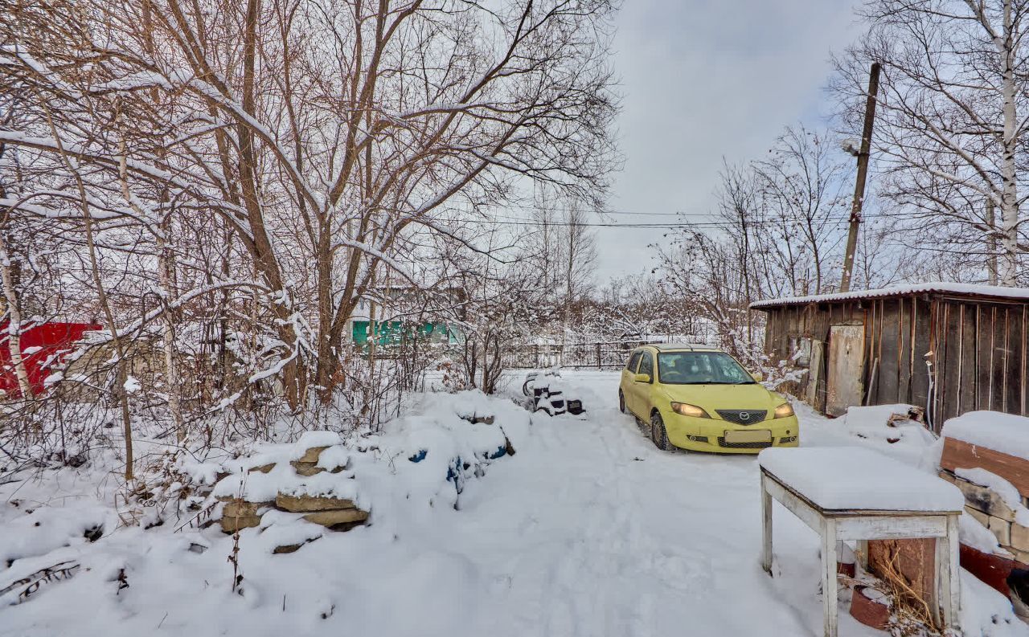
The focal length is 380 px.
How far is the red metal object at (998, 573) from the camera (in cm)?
210.5
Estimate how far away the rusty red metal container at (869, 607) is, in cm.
211.1
